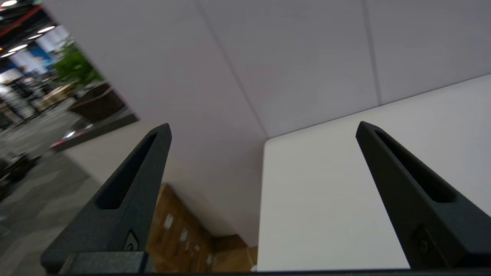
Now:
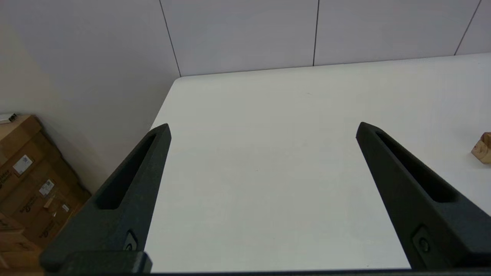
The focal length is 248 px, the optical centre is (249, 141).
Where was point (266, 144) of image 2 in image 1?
[353, 197]
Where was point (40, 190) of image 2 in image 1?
[180, 238]
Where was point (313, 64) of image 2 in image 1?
[379, 104]
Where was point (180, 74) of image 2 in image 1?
[266, 137]
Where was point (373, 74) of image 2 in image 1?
[440, 104]
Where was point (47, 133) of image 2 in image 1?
[176, 195]
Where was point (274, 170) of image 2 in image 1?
[366, 220]
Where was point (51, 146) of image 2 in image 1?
[180, 203]
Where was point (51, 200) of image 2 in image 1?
[188, 244]
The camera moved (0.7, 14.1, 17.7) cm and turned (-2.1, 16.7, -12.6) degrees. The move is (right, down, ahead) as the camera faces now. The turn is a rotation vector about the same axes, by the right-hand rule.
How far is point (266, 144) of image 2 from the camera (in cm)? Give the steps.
Same point in image 1: (353, 197)
Lens distortion: small
Without the rotation = (353, 197) rotated by (2.1, -16.7, 12.6) degrees = (263, 196)
Parallax in y = 196 - 144 = 52 px
Pixels from centre = 196 - 141 = 55 px
Depth = (focal length * move down - pixels from centre * move ahead) / parallax = (248 * 14.1 - 55 * 17.7) / 52 = (3496.8 - 973.5) / 52 = 2523.3 / 52 = 48.5 cm
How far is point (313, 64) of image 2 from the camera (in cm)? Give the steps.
Same point in image 1: (379, 104)
Lens distortion: small
Without the rotation = (379, 104) rotated by (2.1, -16.7, 12.6) degrees = (303, 118)
Parallax in y = 118 - 64 = 54 px
Pixels from centre = 118 - 141 = -23 px
Depth = (focal length * move down - pixels from centre * move ahead) / parallax = (248 * 14.1 - (-23) * 17.7) / 54 = (3496.8 - (-407.1)) / 54 = 3903.9 / 54 = 72.3 cm
